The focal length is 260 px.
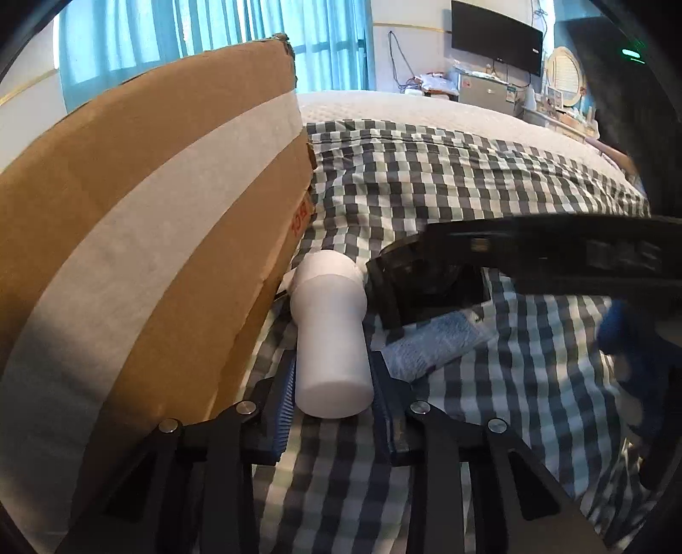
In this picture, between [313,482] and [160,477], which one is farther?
[313,482]

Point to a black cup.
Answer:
(426, 293)

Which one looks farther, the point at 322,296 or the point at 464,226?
the point at 322,296

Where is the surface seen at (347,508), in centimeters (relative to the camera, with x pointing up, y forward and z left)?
(-9.9, 8.9, -0.8)

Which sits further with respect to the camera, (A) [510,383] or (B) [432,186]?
(B) [432,186]

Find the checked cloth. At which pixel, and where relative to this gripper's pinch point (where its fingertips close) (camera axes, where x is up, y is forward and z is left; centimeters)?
[448, 183], offset (12.1, 5.0, -9.3)

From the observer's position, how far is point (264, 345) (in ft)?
0.475

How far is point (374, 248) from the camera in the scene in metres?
0.189

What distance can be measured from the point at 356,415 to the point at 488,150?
0.769 feet

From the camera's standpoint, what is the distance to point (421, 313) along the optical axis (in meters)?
0.143

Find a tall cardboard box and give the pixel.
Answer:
(149, 222)

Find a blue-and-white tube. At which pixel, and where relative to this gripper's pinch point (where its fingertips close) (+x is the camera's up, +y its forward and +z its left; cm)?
[434, 341], offset (0.6, 1.3, -6.1)

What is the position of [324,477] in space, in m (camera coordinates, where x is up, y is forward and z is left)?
(-0.087, 0.101, 0.003)

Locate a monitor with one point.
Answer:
[496, 36]

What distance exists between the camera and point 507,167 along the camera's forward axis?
168mm

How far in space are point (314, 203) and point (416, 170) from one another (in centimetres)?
8.8

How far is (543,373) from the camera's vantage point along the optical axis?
0.117 m

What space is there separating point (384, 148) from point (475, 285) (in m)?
0.136

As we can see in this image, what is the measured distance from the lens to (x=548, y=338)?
0.421 feet

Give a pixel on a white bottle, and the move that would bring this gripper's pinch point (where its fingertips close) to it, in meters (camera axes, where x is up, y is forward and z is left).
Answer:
(330, 341), offset (0.014, -0.021, 0.000)

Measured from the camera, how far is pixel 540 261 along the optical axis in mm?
61

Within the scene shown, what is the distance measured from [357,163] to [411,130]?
0.210 ft

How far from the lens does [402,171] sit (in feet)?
0.620
